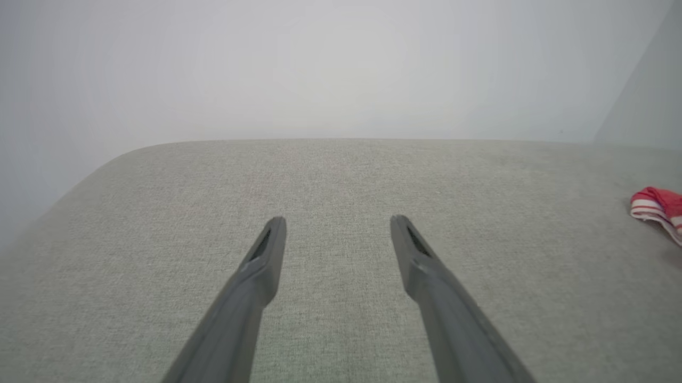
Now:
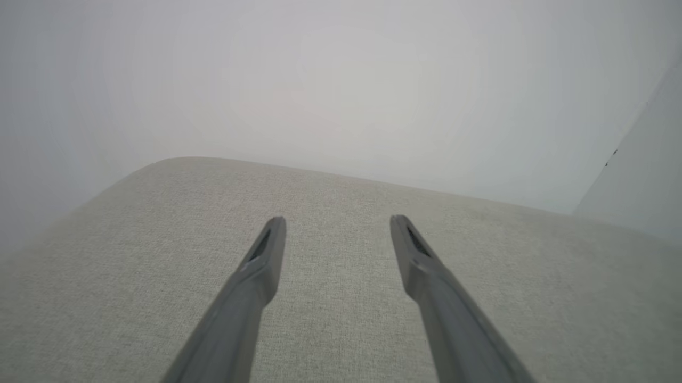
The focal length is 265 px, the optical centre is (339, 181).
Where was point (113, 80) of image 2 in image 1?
[46, 71]
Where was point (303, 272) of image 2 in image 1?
[290, 272]
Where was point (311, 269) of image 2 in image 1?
[300, 266]
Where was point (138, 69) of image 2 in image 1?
[70, 52]
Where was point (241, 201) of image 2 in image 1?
[207, 190]
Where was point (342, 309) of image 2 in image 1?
[346, 315]
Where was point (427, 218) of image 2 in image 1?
[437, 173]
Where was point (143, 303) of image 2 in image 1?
[84, 349]
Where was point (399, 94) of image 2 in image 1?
[383, 29]
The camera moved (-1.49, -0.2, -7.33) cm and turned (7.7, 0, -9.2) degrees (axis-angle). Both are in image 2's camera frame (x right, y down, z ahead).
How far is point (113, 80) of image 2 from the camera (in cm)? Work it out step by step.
Match in image 1: (46, 71)
Lens distortion: too large to triangulate
Estimated depth ≈ 57.1 cm
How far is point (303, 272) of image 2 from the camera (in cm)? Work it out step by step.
Match in image 1: (290, 272)
Lens distortion: small
Without the rotation = (290, 272) rotated by (-7.7, 0, 9.2) degrees = (270, 304)
Parallax in x = 270 − 303 = -33 px
Pixels from centre = 270 − 339 = -69 px
Depth = (focal length × move right − pixels from centre × move ahead) / parallax = (265 × (-1.49) − (-69) × (-7.33)) / (-33) = (-394.85 − 505.77) / (-33) = -900.62 / (-33) = 27.3 cm
